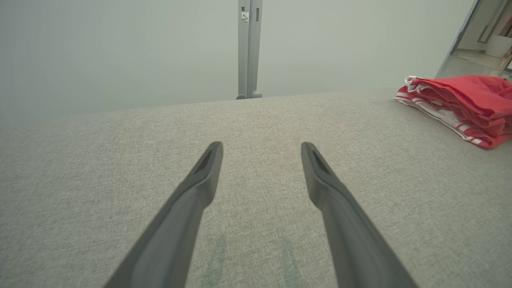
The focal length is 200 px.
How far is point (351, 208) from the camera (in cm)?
7.1
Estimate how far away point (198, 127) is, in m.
0.251
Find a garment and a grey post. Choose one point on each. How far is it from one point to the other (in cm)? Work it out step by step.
Garment: at (464, 105), depth ≈ 28.5 cm
Grey post: at (249, 48), depth ≈ 59.1 cm
Offset across the image ≈ 40.9 cm
Depth offset = 59.1 − 28.5 = 30.6 cm
Total distance = √(offset across the image² + depth offset²) = √(40.9² + 30.6²) = 51.1 cm
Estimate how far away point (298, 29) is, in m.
0.609
